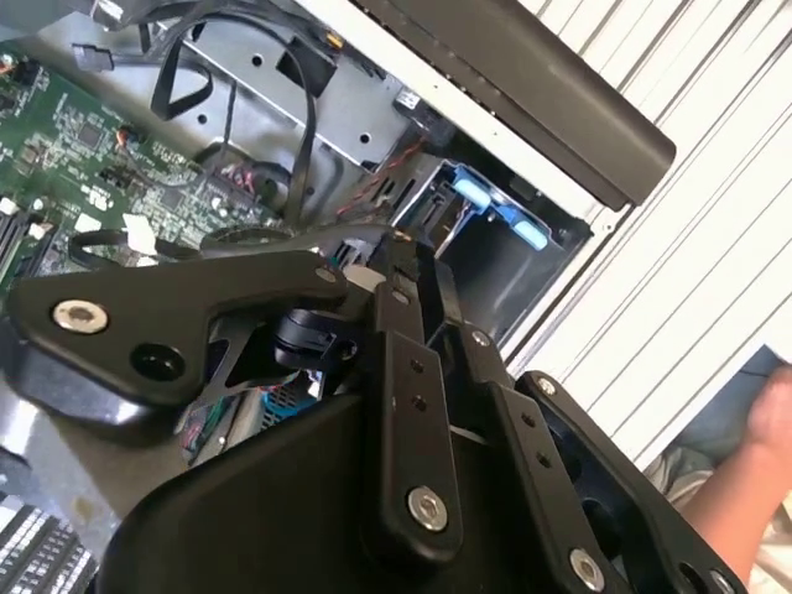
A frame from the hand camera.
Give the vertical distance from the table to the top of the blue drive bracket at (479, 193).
It reaches 6.3 inches.
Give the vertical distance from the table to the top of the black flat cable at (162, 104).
Its top is 3.7 inches up.
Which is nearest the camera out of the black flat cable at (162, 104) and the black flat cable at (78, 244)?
Should be the black flat cable at (78, 244).
